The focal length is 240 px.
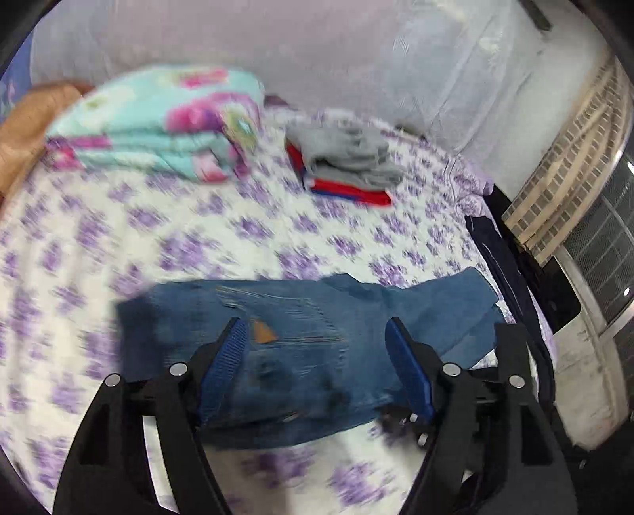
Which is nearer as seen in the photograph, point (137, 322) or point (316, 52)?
point (137, 322)

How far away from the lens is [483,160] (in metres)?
0.89

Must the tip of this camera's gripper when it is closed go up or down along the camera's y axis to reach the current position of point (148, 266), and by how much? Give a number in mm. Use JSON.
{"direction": "up", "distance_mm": 28}

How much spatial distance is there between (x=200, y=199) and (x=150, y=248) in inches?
4.63

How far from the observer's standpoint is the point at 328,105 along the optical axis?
2.175 feet

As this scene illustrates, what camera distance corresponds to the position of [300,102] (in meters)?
0.65

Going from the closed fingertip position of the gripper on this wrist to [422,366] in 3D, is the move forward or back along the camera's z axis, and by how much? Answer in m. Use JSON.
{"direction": "back", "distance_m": 0.055}

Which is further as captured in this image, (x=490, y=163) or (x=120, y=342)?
(x=490, y=163)

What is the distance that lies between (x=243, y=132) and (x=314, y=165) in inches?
6.11

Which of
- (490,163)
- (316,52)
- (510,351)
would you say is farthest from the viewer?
(490,163)

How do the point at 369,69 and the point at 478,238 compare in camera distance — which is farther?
the point at 478,238

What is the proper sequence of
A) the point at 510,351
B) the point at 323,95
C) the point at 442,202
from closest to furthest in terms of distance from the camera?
the point at 510,351
the point at 323,95
the point at 442,202

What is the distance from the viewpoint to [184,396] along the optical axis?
6.2 cm

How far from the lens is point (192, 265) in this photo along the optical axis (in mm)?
258

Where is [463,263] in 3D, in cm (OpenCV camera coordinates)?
(38.6, 0.9, 55.2)

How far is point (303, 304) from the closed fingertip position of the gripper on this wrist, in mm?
133

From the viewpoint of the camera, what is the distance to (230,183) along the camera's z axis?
374 mm

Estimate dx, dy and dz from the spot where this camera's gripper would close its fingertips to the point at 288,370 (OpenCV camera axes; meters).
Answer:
(-0.022, 0.059, 0.060)

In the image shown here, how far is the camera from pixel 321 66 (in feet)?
1.83

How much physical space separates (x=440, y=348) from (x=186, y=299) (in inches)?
13.28

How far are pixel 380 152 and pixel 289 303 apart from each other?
407 mm

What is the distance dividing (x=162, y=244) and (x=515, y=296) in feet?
2.80

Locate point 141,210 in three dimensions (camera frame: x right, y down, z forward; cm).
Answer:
(-24.1, -6.9, 27.0)

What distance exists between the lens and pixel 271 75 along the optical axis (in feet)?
1.83

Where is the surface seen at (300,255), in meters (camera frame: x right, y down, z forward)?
(-0.022, -0.007, 0.350)

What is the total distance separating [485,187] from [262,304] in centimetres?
103.6

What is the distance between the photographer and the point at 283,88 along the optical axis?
0.61 metres
